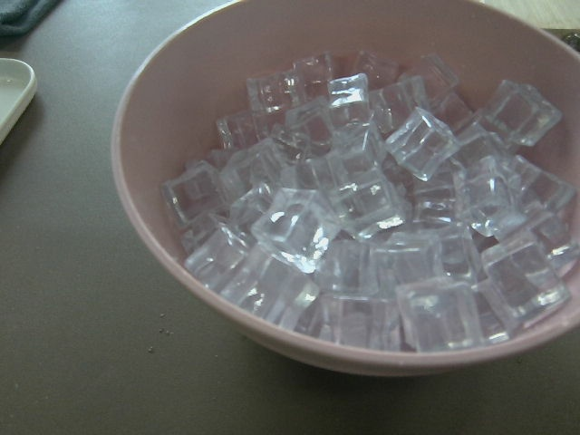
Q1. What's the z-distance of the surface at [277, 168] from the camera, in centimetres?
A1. 20.5 centimetres

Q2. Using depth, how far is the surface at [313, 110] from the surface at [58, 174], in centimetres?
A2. 17.7 centimetres

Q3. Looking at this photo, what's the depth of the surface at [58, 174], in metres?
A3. 0.279 metres

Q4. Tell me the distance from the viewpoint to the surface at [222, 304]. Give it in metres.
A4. 0.118 metres

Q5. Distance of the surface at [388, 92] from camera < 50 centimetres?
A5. yes

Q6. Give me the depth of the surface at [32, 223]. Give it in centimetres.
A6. 25.6 centimetres

